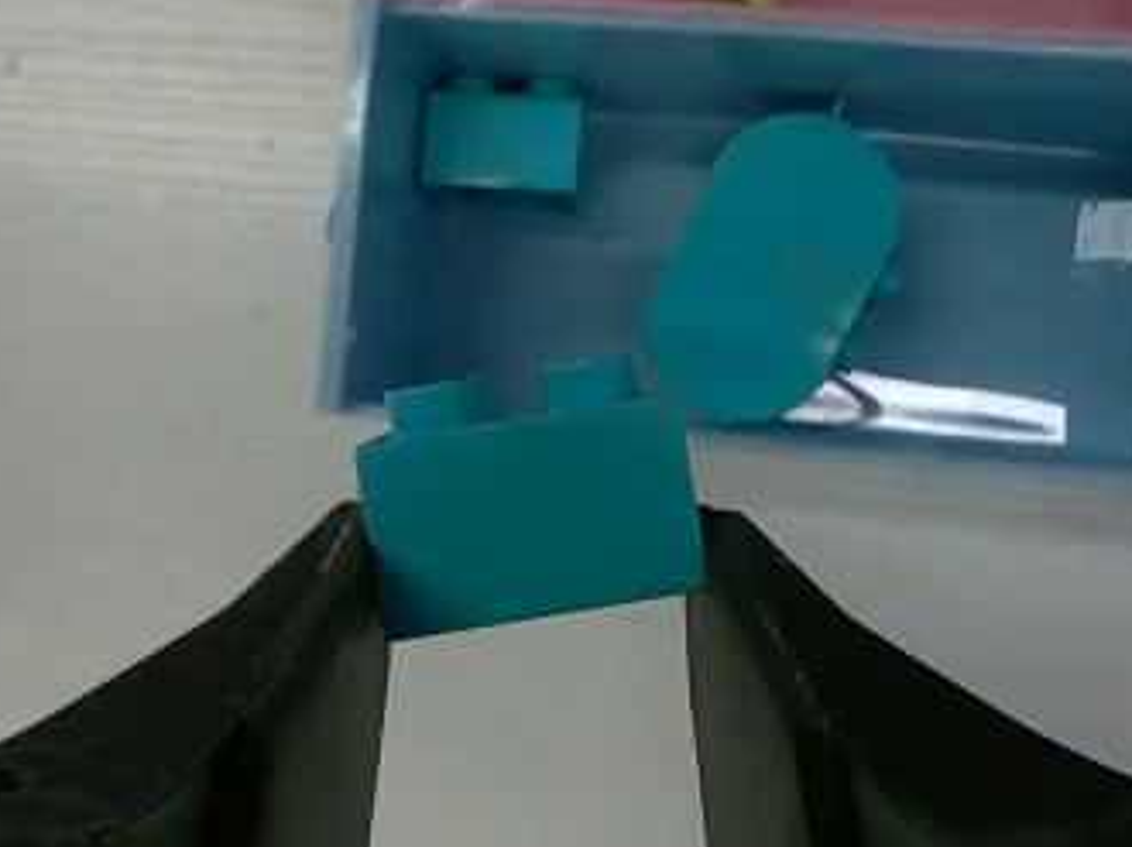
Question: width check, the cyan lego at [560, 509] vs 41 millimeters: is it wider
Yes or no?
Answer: no

